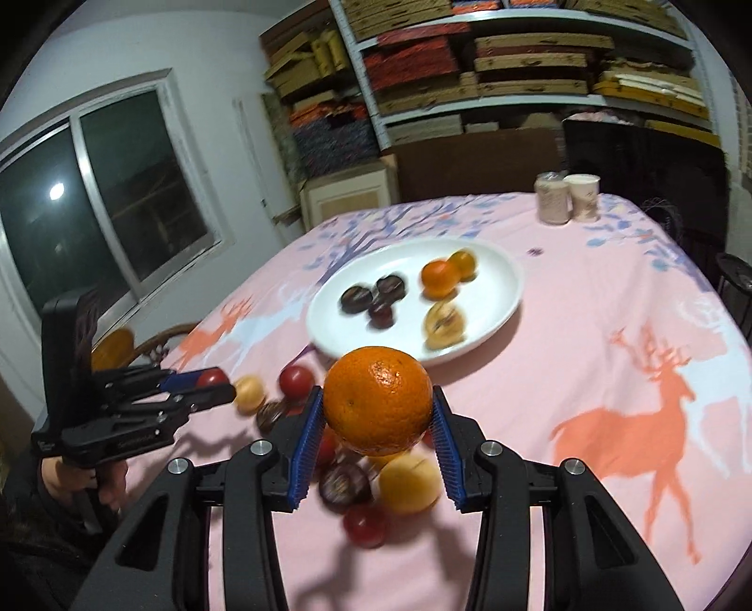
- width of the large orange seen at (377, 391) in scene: 4.0 centimetres
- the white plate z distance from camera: 31.6 centimetres
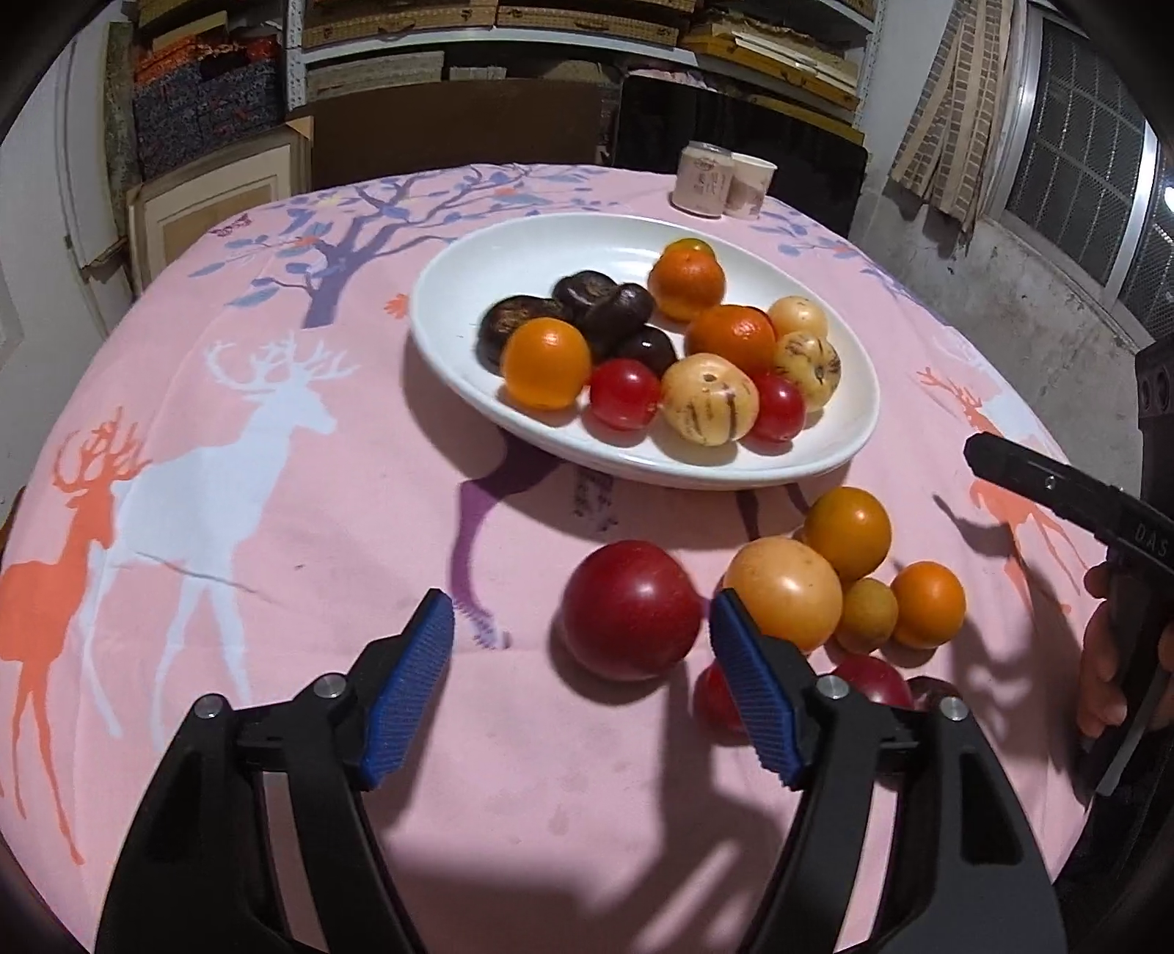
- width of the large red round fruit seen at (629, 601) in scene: 3.9 centimetres
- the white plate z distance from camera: 26.9 centimetres
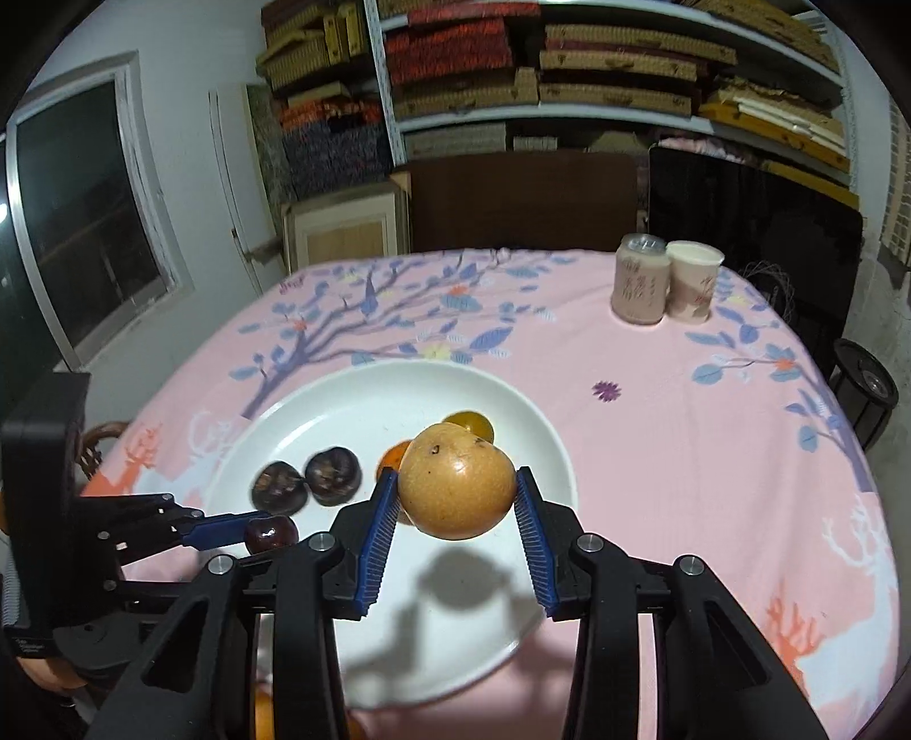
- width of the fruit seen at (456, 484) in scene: 3.7 centimetres
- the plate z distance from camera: 16.5 centimetres
